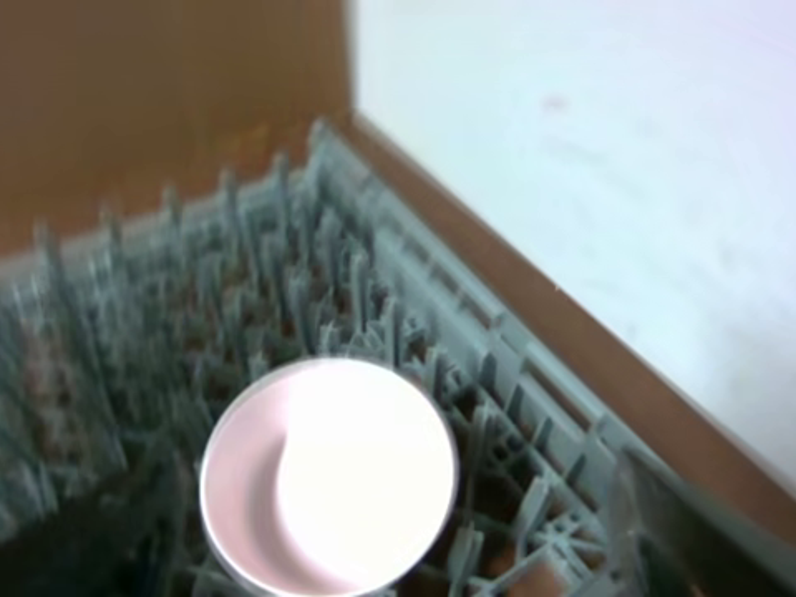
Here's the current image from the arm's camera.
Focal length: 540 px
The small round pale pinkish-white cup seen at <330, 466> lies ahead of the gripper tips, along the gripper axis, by 16 cm.
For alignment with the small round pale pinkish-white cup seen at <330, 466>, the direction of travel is left.
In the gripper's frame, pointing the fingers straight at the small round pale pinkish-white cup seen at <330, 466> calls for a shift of 3 cm to the left and 14 cm down.
